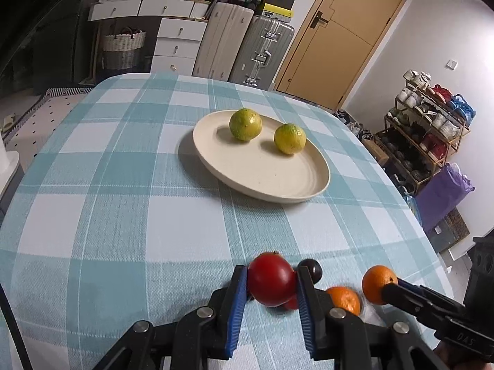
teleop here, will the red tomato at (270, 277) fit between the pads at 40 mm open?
yes
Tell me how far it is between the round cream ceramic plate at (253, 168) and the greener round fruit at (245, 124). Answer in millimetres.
64
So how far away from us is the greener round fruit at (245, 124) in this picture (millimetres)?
271
